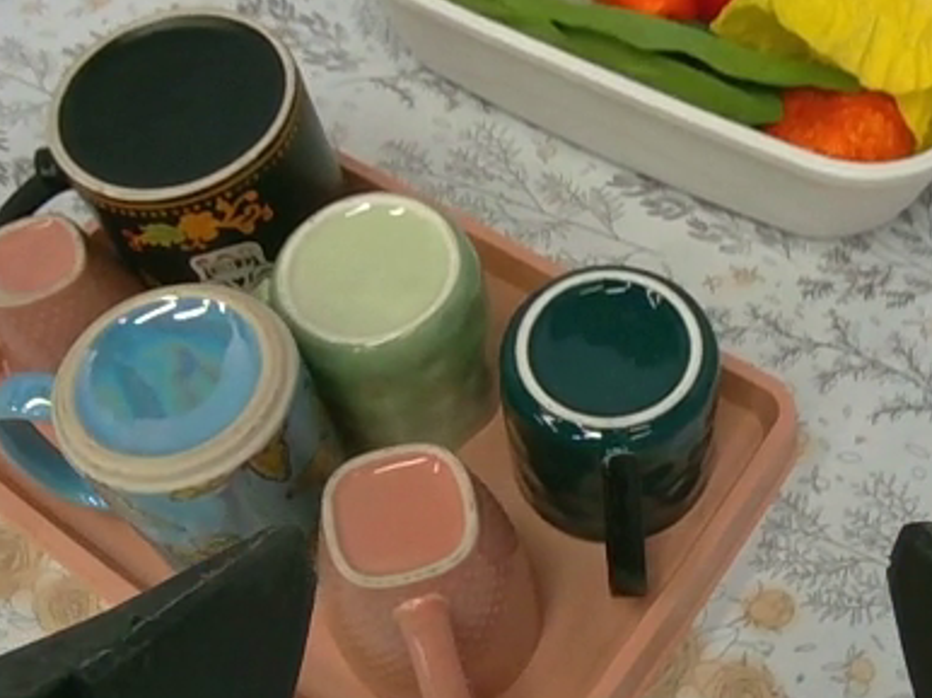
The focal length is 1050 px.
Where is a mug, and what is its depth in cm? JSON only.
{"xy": [187, 150], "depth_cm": 40.7}
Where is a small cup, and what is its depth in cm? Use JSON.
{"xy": [380, 298], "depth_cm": 40.0}
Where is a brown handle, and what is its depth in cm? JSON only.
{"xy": [421, 612], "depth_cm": 33.3}
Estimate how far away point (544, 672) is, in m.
0.42
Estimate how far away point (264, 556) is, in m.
0.13
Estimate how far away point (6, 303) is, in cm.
39.9
